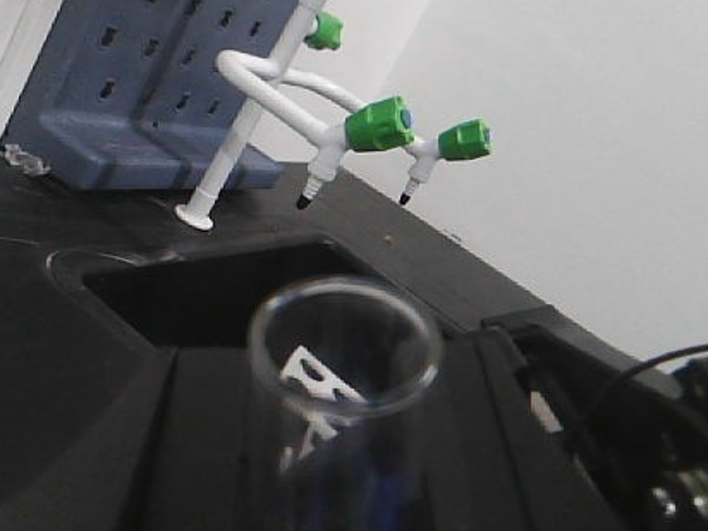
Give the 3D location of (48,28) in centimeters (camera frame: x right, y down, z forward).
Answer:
(-28.3, -21.9, 75.8)

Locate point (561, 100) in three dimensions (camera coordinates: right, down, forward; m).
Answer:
(0.349, -0.278, 1.419)

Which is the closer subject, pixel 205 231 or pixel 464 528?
pixel 464 528

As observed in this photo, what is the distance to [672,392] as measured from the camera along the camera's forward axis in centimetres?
14.6

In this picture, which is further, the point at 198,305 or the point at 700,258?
the point at 700,258

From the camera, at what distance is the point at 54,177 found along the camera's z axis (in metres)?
0.801

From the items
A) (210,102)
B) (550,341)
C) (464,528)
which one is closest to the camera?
(464,528)

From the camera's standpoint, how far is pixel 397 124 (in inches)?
26.46

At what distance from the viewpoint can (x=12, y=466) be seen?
17.85 inches

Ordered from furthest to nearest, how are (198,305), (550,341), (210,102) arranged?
1. (210,102)
2. (198,305)
3. (550,341)

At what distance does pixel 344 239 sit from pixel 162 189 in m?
0.302

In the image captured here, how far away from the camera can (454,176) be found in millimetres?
1509

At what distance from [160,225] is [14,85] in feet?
0.631

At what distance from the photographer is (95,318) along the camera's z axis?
62.6 cm

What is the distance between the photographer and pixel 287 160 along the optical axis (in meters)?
1.387

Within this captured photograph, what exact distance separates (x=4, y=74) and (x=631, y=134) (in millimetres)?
997

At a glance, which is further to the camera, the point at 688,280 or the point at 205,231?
the point at 688,280

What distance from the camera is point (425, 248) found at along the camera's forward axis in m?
1.366

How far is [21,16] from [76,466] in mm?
748

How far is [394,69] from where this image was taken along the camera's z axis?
151.9 centimetres

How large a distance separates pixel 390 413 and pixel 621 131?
1392 mm

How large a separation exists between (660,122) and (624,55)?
0.404 feet

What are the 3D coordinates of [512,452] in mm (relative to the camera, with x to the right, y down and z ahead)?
(17, 20, 93)
